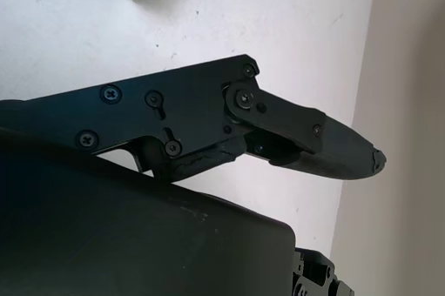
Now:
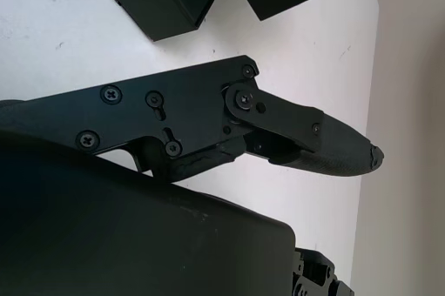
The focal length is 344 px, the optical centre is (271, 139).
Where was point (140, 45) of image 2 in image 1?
[121, 3]
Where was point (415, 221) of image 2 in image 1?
[398, 189]
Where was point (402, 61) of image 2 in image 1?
[398, 32]
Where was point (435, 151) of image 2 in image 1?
[423, 123]
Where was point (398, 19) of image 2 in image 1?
out of view
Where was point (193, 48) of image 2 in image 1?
[176, 8]
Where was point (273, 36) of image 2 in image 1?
out of view
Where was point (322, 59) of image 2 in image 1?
[313, 26]
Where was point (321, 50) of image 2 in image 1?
[313, 17]
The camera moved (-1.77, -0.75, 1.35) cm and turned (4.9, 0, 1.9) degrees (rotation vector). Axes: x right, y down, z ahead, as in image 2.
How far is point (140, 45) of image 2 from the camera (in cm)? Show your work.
Same point in image 1: (121, 3)
Lens distortion: small
Without the rotation = (121, 3) rotated by (-4.9, 0, -1.9) degrees = (121, 41)
Shift in x = 121 - 140 = -19 px
Pixels from centre = 121 - 271 = -150 px
Depth = (focal length * move right - pixels from centre * move ahead) / shift = (344 * (-1.77) - (-150) * 1.35) / (-19) = (-608.88 - (-202.5)) / (-19) = -406.38 / (-19) = 21.4 cm
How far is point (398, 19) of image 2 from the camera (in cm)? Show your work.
Same point in image 1: out of view, so can't triangulate
Depth by eye: about 79.7 cm
